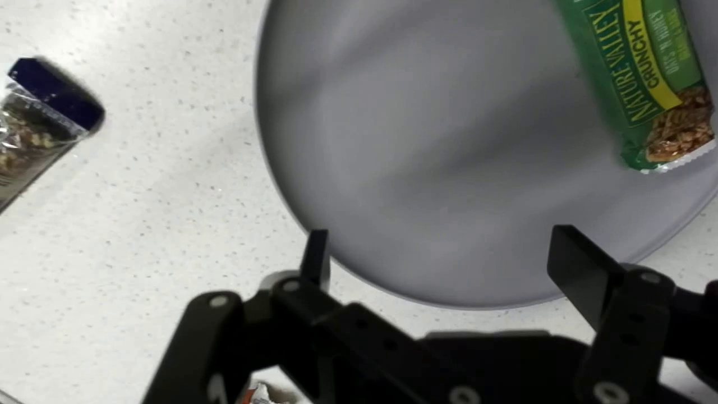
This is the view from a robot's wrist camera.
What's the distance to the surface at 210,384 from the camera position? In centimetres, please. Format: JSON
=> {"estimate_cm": 8.3}
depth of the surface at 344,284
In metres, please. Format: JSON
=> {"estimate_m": 0.287}
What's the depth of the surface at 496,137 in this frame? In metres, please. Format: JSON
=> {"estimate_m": 0.233}
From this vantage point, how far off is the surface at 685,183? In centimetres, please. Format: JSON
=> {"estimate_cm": 23.9}
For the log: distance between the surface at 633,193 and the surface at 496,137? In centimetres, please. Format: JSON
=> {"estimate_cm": 9.2}
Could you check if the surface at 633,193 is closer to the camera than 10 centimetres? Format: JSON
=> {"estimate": false}
